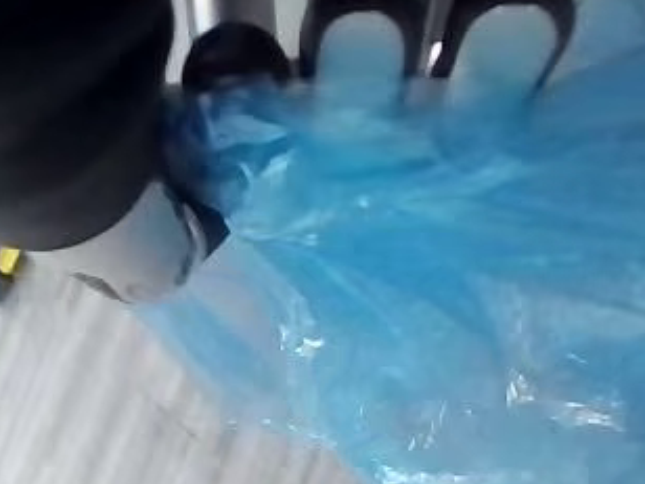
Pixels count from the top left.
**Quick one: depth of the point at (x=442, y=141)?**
Measured from the camera, the point at (x=442, y=141) is 10.0 cm away.

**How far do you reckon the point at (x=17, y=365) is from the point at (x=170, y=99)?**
The direct distance between the point at (x=17, y=365) and the point at (x=170, y=99) works out to 112.7 cm.

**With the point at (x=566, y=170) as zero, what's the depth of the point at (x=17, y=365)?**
The additional distance from the camera to the point at (x=17, y=365), beyond the point at (x=566, y=170), is 95.9 cm.

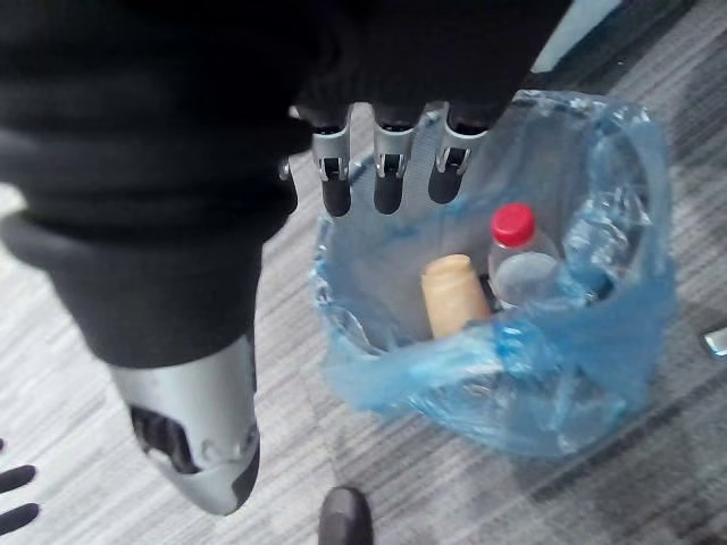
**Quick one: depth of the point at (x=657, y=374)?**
Measured from the camera, the point at (x=657, y=374) is 36.8 cm away.

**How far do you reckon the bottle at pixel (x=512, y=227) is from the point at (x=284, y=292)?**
The direct distance between the bottle at pixel (x=512, y=227) and the point at (x=284, y=292) works out to 49.6 cm.

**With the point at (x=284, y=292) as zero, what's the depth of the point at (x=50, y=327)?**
The additional distance from the camera to the point at (x=50, y=327), beyond the point at (x=284, y=292), is 36.5 cm.

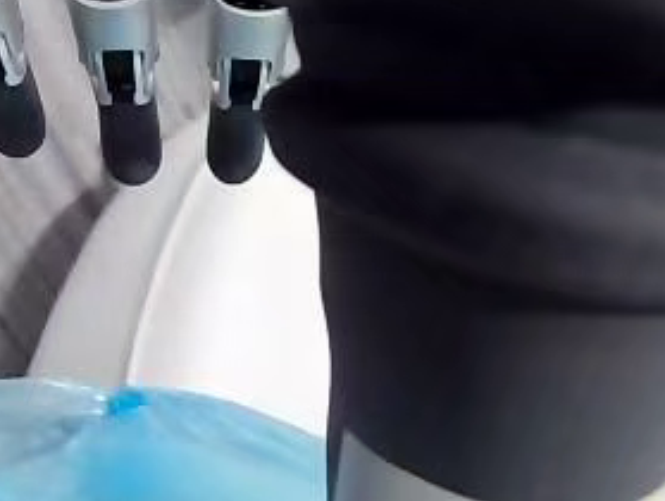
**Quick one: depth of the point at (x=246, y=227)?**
Measured from the camera, the point at (x=246, y=227) is 66.5 cm away.

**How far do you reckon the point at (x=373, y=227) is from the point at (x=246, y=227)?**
The direct distance between the point at (x=373, y=227) and the point at (x=246, y=227) works out to 60.8 cm.

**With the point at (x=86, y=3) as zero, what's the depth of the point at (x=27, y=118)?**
The additional distance from the camera to the point at (x=27, y=118), beyond the point at (x=86, y=3), is 2.9 cm.

